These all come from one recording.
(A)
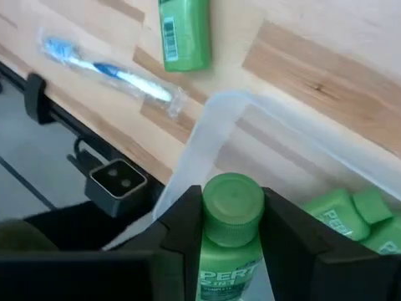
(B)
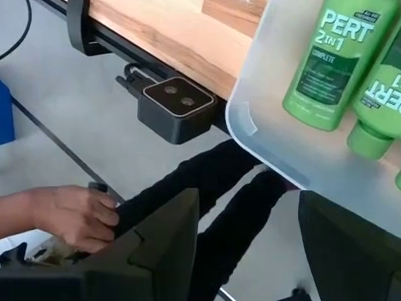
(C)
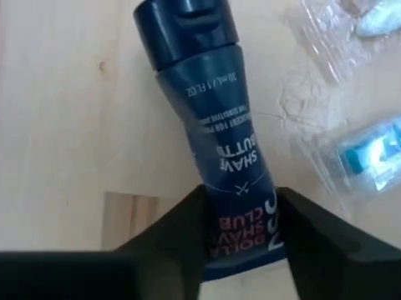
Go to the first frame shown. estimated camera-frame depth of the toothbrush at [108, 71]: 26.4 centimeters.
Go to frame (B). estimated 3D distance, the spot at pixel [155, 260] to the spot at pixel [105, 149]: 189.6 centimeters.
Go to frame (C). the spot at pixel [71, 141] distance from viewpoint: 10.5 centimeters.
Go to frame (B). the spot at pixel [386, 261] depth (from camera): 6.0 centimeters.
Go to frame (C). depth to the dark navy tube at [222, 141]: 7.6 centimeters.
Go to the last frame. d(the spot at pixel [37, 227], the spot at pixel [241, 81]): 9.5 centimeters.
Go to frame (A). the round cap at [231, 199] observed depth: 9.1 centimeters.
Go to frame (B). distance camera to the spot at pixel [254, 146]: 18.3 centimeters.
